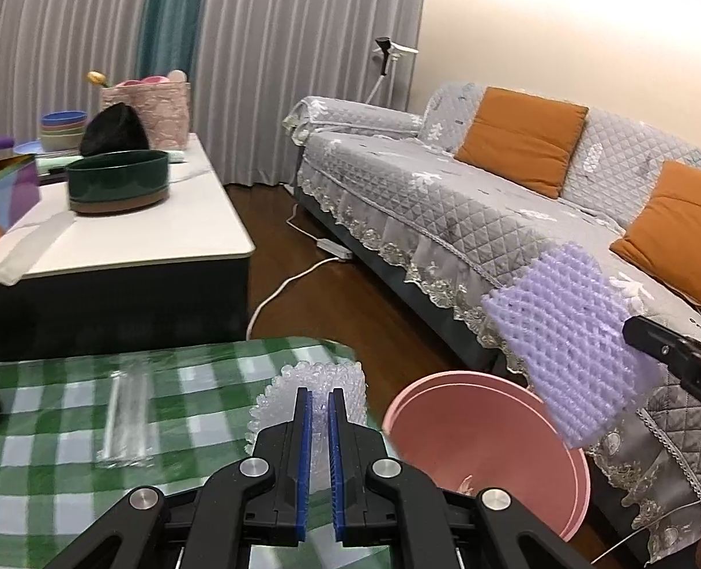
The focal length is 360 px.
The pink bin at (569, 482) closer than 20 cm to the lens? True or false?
false
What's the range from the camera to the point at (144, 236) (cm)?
about 30.1 cm
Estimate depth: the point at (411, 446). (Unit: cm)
about 42.8 cm
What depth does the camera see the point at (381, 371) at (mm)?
about 821 mm
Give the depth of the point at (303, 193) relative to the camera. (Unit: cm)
about 166.6 cm
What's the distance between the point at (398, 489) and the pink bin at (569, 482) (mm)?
about 391 mm
